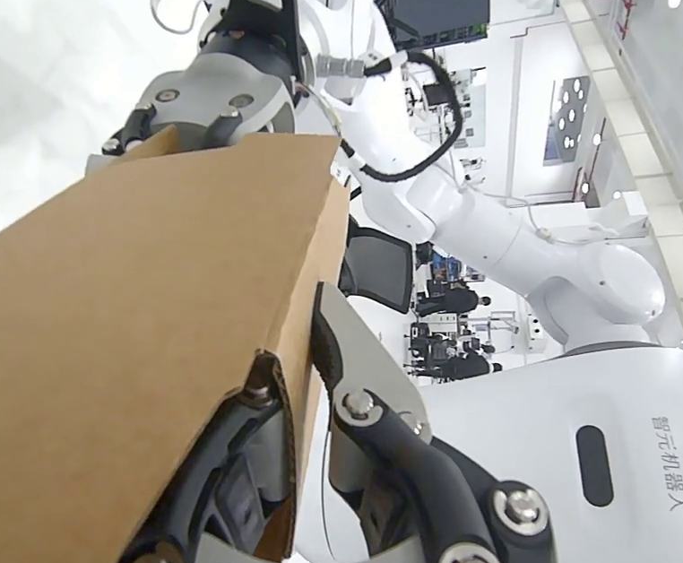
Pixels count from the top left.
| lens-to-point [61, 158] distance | 37.4 centimeters |
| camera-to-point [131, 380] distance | 7.1 centimeters |
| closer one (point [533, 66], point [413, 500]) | point [413, 500] |
